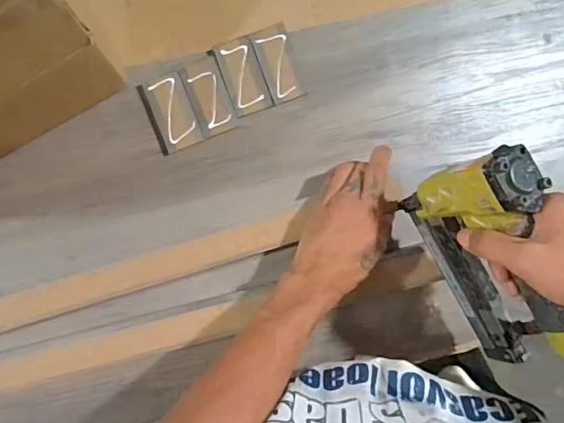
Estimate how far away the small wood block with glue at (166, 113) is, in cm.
50.0
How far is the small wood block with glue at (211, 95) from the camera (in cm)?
50.1
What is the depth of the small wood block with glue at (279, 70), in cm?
50.4
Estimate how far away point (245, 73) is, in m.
0.50
